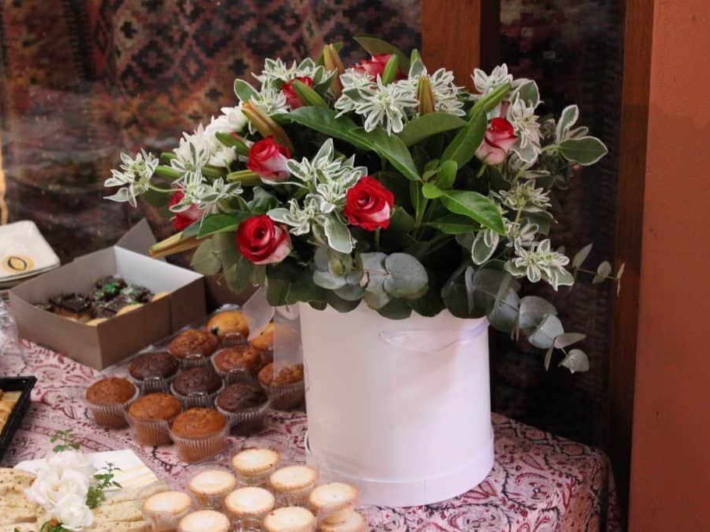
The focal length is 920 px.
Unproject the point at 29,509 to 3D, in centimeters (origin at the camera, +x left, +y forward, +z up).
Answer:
(51, 144, -38)

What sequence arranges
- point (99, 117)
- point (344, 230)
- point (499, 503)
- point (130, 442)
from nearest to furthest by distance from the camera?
1. point (344, 230)
2. point (499, 503)
3. point (130, 442)
4. point (99, 117)

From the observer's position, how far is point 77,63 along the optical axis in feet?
7.84

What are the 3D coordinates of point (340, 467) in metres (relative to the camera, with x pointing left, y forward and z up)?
(0.02, 1.40, -0.31)

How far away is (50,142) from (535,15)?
5.11 feet

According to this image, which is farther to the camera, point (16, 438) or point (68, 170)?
point (68, 170)

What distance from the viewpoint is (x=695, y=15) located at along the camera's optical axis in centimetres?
118

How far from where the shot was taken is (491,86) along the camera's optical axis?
4.06 ft

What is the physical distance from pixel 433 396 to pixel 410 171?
355mm

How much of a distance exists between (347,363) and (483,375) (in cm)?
22

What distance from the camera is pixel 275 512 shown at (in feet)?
4.34

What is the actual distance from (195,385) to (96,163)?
0.99 meters

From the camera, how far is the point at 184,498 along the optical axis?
4.49 feet

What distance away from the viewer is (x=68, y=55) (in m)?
2.40

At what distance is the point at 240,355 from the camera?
71.2 inches

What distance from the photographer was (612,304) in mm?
1533

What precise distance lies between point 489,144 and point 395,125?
0.43ft

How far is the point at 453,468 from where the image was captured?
139 cm

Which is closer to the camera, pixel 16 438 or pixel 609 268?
pixel 609 268

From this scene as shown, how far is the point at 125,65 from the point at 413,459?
52.9 inches

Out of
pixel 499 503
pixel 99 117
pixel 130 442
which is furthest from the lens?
pixel 99 117

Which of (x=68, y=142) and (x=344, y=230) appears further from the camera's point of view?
(x=68, y=142)

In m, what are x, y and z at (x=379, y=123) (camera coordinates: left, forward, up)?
(-0.03, 1.18, 0.18)
